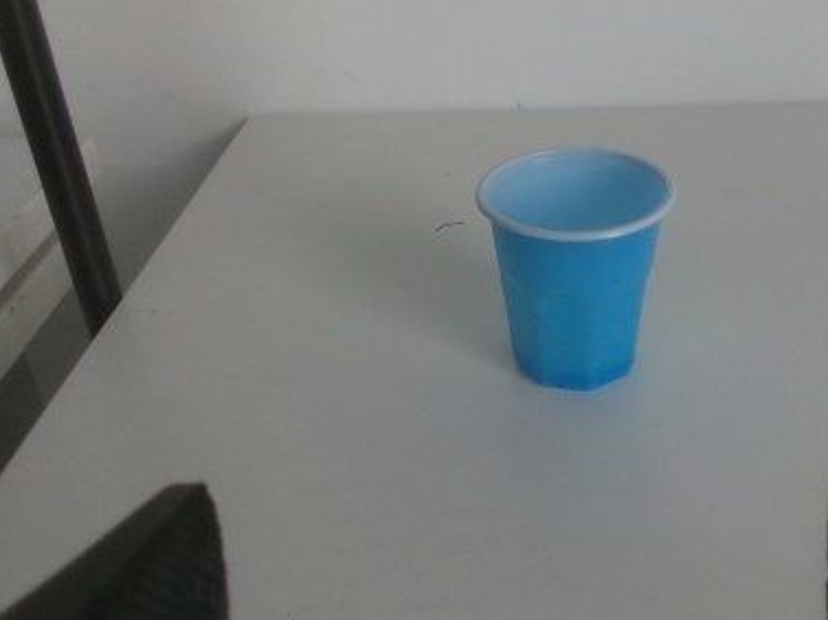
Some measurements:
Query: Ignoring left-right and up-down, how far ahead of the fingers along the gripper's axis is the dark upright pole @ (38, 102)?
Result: 32.2 cm
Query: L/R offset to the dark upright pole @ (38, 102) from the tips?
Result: left: 19.9 cm
